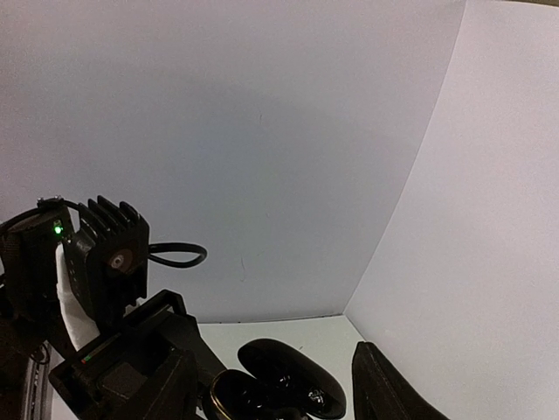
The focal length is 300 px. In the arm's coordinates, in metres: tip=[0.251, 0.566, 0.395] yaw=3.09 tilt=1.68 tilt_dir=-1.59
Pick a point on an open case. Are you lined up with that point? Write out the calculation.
Open case: pixel (284, 388)
Spot straight below the gripper: (248, 408)
Offset right in the image ≈ 0.013 m
Offset up in the image ≈ 0.011 m
Image right, in the arm's axes = (cos(yaw), sin(yaw)) = (cos(3.09), sin(3.09)) = (-0.999, 0.052)
Image up, in the arm's axes = (-sin(yaw), cos(yaw)) = (-0.052, -0.999)
Move = offset right × image right + offset up × image up = 0.013 × (-0.999, 0.052) + 0.011 × (-0.052, -0.999) = (-0.014, -0.010) m
Goal = tip + move = (0.251, 0.566) + (-0.014, -0.010) = (0.237, 0.556) m
Distance to move = √((-0.014)² + (-0.010)²) = 0.017 m
Lined up (within 0.02 m)? 0.017 < 0.02, so yes
